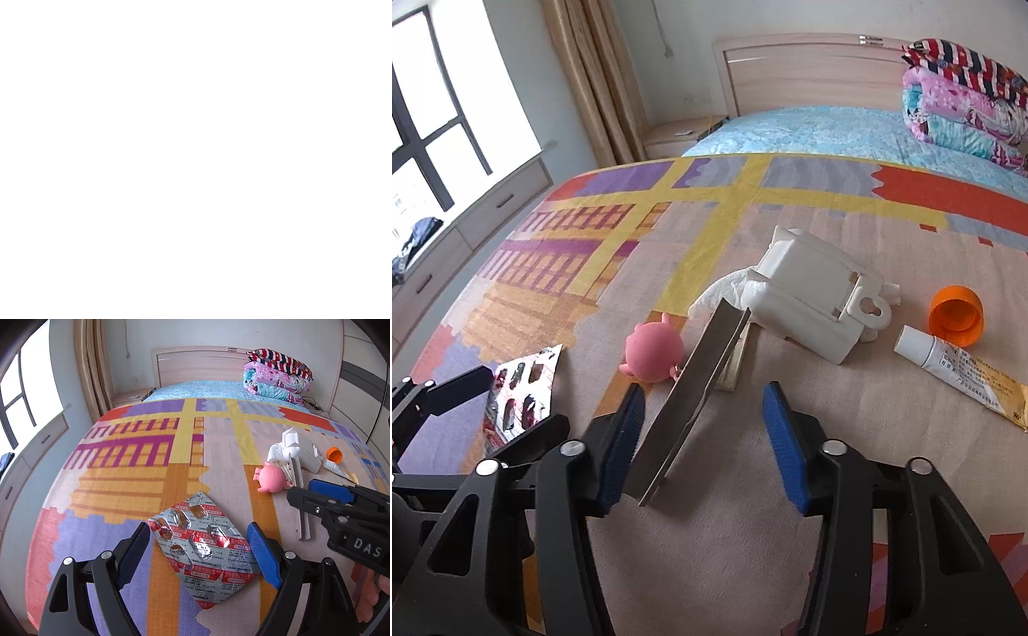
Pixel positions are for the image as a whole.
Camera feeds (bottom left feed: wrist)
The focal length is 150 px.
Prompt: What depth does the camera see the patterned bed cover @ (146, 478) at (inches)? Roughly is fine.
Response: 6 inches

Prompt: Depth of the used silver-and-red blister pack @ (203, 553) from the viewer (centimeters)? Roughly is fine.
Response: 11 centimeters

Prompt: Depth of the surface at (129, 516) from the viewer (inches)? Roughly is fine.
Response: 5 inches

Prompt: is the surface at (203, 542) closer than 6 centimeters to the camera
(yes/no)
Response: no

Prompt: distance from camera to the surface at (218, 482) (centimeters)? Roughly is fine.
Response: 15 centimeters

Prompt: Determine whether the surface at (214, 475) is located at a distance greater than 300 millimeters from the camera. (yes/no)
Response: no

